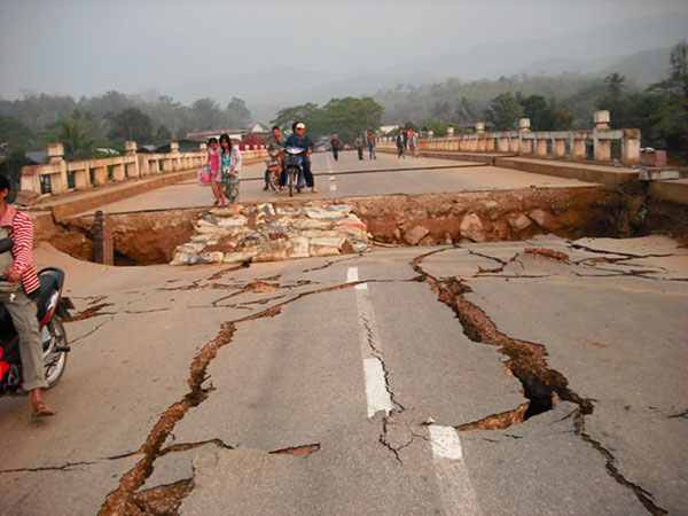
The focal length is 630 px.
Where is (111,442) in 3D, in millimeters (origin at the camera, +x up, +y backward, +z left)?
(-1115, -3797, 1407)

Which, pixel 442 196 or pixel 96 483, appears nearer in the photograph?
pixel 96 483

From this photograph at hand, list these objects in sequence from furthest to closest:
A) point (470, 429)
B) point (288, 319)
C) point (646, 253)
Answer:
point (646, 253), point (288, 319), point (470, 429)

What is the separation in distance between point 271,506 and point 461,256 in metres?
6.74

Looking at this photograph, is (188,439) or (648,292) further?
(648,292)

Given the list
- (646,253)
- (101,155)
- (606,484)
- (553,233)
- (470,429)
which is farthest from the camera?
(101,155)

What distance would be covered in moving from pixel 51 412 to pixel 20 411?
17.7 inches

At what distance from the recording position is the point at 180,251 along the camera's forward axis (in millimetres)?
10578

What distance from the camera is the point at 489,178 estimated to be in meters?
15.7

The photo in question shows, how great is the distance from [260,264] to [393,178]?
8693 millimetres

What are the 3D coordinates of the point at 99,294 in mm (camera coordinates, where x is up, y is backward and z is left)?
(-483, -8375, 3273)

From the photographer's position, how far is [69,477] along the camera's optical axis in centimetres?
342

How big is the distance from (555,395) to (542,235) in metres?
8.45

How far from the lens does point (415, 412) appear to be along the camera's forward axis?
3.81 m

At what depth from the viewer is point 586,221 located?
39.7 ft

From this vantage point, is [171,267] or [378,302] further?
[171,267]

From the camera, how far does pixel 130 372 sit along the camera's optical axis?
506cm

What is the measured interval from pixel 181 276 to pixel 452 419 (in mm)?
6375

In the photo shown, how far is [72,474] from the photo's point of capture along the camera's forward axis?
3455mm

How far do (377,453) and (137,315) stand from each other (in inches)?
174

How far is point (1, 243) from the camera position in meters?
4.14

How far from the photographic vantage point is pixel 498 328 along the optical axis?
5.50 metres

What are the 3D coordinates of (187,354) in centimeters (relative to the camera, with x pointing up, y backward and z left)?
(-83, -536, 134)
